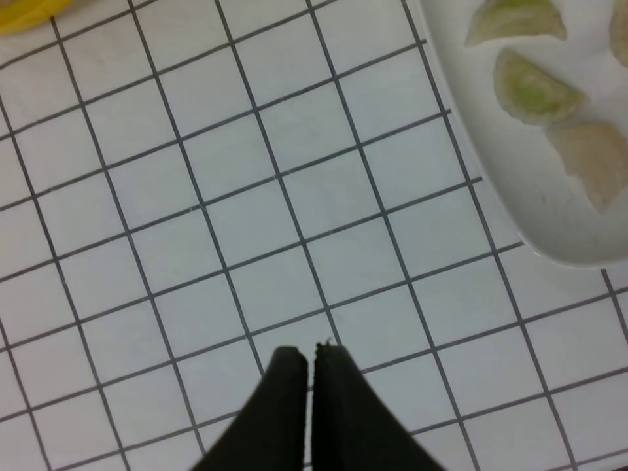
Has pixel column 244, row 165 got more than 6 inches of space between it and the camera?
Yes

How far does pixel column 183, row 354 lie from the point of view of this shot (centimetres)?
33.6 centimetres

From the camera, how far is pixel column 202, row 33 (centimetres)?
33.3 centimetres

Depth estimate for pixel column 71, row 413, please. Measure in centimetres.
34.4 centimetres

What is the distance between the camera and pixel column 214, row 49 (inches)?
13.1 inches

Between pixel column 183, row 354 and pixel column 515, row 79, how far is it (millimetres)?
231 millimetres

